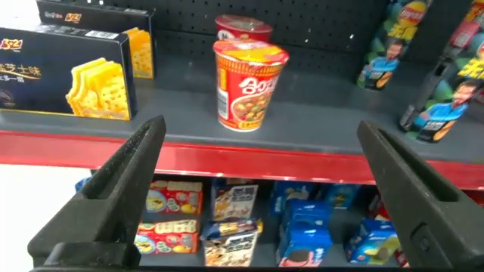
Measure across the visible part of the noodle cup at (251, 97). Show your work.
True span ~ 12.1 cm
Endpoints: (251, 39), (251, 131)
Span in pixels = 131 - 39 = 92 px
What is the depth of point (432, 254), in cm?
7.3
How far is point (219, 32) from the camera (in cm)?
39.8
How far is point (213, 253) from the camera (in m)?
0.50
